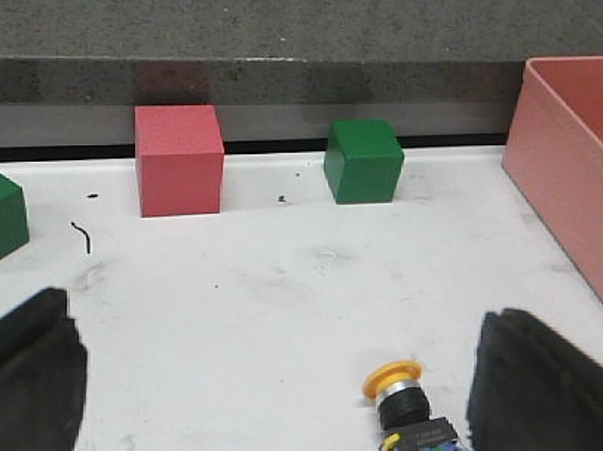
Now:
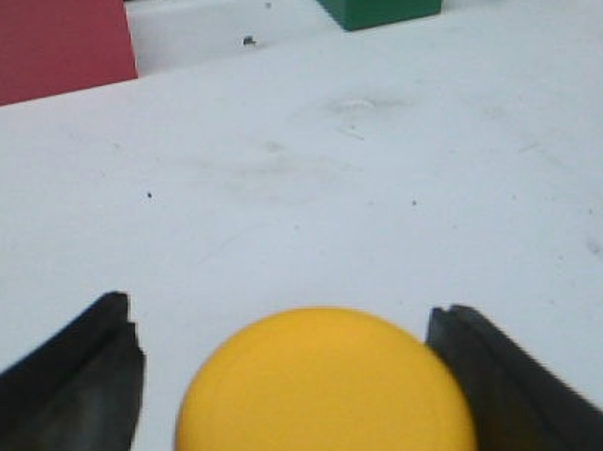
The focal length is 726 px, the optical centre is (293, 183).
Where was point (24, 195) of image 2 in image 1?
[157, 273]
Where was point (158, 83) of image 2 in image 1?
[228, 218]
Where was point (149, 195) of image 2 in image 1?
[216, 286]
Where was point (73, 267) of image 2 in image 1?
[177, 317]
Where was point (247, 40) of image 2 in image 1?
[280, 198]
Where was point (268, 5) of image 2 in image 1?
[297, 174]
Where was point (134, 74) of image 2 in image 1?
[217, 211]
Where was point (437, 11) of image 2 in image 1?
[389, 200]
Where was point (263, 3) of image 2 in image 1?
[295, 172]
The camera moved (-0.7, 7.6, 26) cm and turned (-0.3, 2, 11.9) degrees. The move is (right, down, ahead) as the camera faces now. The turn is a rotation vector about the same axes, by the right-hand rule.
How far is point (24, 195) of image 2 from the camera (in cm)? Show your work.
Match in image 1: (157, 273)
Lens distortion: small
Without the rotation = (157, 273) rotated by (0.3, -2, -11.9) degrees = (152, 299)
Disparity in x = 152 − 24 = 128 px
Pixels from centre = 152 − 293 = -141 px
Depth = (focal length × move right − pixels from centre × move ahead) ÷ disparity = (726 × (-0.7) − (-141) × 26) ÷ 128 = (-508.2 − (-3666)) ÷ 128 = 3157.8 ÷ 128 = 24.7 cm
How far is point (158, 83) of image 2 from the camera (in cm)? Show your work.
Match in image 1: (228, 218)
Lens distortion: small
Without the rotation = (228, 218) rotated by (0.3, -2, -11.9) degrees = (211, 230)
Disparity in y = 230 − 83 = 147 px
Pixels from centre = 230 − 183 = 47 px
Depth = (focal length × move down − pixels from centre × move ahead) ÷ disparity = (726 × 7.6 − 47 × 26) ÷ 147 = (5517.6 − 1222) ÷ 147 = 4295.6 ÷ 147 = 29.2 cm
